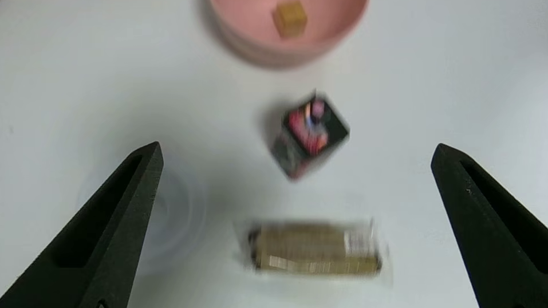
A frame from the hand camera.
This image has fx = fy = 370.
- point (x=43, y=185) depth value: 0.321 metres
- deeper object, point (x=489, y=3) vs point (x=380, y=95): point (x=489, y=3)
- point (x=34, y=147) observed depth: 0.331 metres
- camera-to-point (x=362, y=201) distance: 0.360 metres
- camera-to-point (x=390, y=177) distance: 0.372 metres
